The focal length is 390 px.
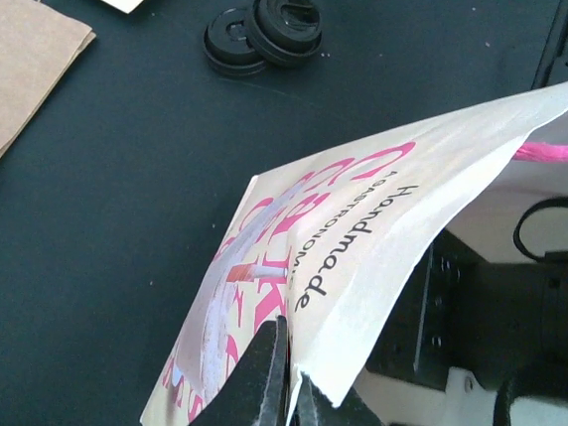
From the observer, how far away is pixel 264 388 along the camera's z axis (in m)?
0.062

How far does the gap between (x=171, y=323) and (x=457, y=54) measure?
428 millimetres

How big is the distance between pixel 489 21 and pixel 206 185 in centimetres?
39.3

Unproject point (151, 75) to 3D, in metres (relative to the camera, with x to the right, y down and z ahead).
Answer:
(-0.153, -0.158, 0.446)

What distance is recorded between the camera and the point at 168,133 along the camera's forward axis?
42.0cm

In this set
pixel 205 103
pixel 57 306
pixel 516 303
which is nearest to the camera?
pixel 516 303

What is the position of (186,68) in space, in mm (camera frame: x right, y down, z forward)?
(-113, -168, 449)

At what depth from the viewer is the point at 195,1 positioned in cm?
48.0

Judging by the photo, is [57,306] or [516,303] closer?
[516,303]

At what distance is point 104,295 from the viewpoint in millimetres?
365

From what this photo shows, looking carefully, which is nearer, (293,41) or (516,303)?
(516,303)

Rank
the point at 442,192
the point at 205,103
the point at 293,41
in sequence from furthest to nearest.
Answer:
the point at 205,103
the point at 293,41
the point at 442,192

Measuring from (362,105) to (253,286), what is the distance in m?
0.343

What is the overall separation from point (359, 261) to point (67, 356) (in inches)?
14.11

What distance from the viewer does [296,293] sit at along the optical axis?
3.49 inches

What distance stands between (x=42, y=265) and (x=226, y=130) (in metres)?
0.226

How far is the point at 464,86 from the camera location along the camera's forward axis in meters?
0.433

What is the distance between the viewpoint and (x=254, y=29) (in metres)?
0.405

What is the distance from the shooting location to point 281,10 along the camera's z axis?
0.411 meters

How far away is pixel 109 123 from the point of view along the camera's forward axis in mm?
426

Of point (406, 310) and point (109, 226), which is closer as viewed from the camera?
point (406, 310)

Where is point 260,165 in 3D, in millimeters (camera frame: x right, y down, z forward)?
(-24, -50, 405)

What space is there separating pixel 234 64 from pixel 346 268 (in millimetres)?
392
